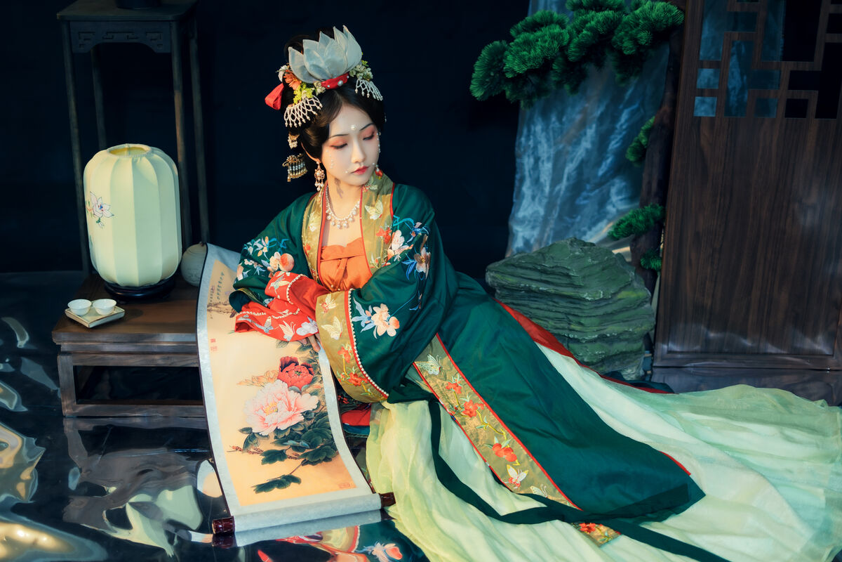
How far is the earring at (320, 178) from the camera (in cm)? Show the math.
Edges: (319, 162), (319, 191)
Real span ≈ 6.2 cm
Apparent span = 191 - 162 = 29 px
Focal length ≈ 1170 px
Depth = focal length * real span / apparent span = 1170 * 6.2 / 29 = 250.1 cm
